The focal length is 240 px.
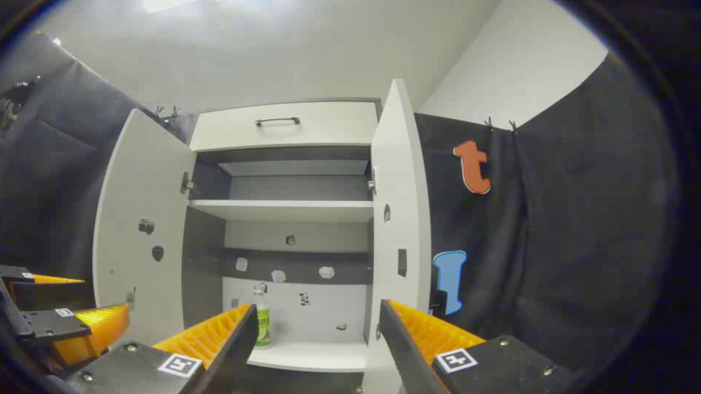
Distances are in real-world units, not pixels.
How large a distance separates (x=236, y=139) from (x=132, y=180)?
1.019 feet

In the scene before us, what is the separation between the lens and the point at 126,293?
0.815ft

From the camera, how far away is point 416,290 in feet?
0.771

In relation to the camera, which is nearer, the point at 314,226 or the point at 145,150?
the point at 145,150

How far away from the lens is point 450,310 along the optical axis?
0.775 meters

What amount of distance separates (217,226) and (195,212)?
0.147 m

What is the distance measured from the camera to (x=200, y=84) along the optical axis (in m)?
1.694

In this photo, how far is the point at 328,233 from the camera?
2.471 ft

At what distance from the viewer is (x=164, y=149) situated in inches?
15.59

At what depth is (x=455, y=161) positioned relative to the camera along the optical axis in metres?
0.966

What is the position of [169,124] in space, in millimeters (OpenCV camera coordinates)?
(-905, -448, 891)

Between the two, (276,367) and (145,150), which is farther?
(276,367)

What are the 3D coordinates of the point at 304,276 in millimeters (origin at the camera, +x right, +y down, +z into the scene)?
(-142, 290, 708)

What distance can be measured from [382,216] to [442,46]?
6.891 feet

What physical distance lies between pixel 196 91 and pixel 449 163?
2.349m

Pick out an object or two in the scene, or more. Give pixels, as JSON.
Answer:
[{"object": "bottle", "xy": [262, 319]}]

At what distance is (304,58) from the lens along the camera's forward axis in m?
1.694
